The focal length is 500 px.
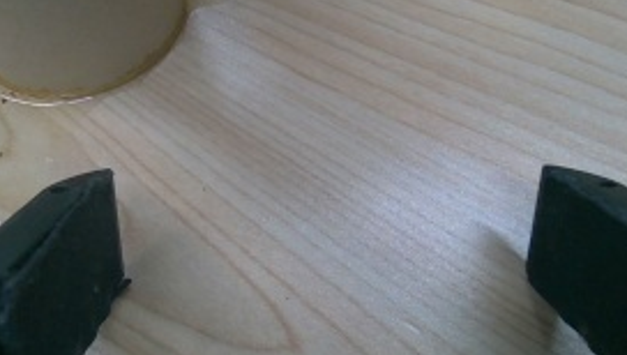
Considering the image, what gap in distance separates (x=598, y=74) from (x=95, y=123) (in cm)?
12.4

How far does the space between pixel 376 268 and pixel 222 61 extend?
6.3cm

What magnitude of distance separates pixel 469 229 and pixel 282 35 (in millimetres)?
66

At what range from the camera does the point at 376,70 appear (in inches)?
4.97

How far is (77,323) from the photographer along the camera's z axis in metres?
0.070

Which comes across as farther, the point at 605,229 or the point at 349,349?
the point at 349,349

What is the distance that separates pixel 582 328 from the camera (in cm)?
8.0

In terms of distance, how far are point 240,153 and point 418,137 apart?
41 millimetres

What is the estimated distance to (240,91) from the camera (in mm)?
121

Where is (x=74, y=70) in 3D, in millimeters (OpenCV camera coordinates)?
(-54, -24, 109)

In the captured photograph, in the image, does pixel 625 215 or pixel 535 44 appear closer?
pixel 625 215

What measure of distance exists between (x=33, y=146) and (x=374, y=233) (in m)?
0.079

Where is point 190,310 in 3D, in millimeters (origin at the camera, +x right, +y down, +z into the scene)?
(-24, 26, 97)

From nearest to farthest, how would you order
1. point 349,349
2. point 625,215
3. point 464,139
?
point 625,215 < point 349,349 < point 464,139

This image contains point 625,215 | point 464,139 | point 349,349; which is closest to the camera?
point 625,215

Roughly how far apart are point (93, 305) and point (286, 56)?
76mm

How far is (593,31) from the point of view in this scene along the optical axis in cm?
13.6

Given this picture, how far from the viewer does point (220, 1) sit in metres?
0.133

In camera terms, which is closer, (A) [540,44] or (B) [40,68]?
(B) [40,68]

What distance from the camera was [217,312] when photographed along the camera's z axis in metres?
0.098

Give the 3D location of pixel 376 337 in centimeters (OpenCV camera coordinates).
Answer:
(1.2, 3.0, 9.8)

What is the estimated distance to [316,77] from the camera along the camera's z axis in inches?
4.88

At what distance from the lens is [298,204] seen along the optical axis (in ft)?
0.357
